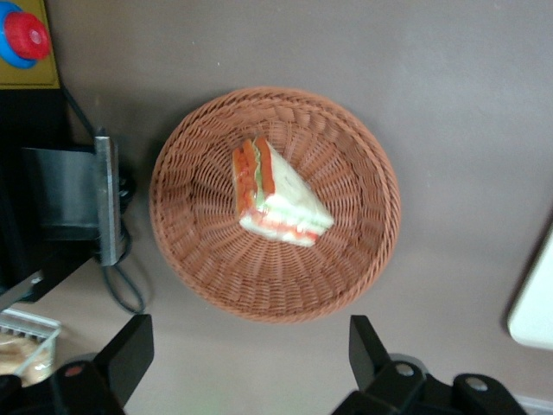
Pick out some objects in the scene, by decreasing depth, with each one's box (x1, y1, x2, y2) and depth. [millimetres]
1. clear plastic container: [0, 309, 60, 386], 516 mm
2. brown wicker basket: [150, 87, 400, 322], 454 mm
3. red push button: [4, 12, 50, 60], 316 mm
4. sandwich wedge: [232, 137, 334, 246], 302 mm

